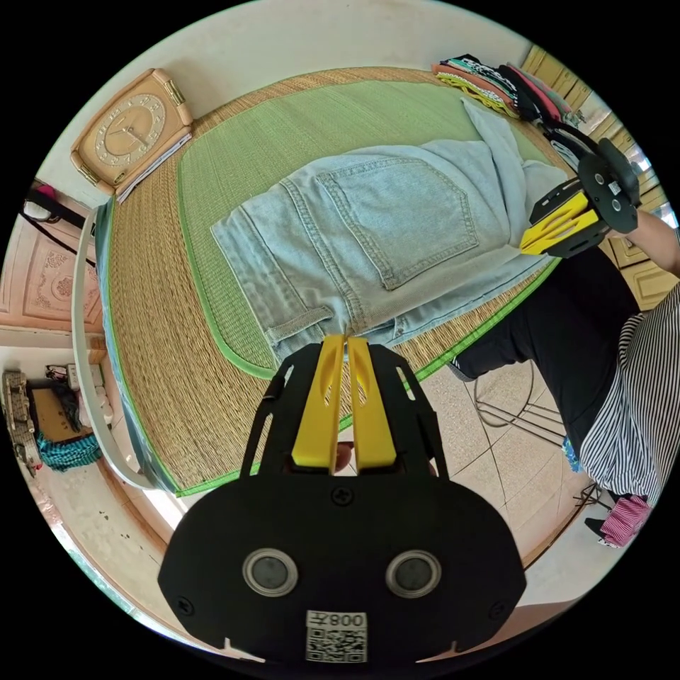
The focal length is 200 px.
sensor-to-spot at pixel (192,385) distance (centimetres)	26
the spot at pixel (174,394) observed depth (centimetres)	26
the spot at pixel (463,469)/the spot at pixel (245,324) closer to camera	spot at pixel (245,324)
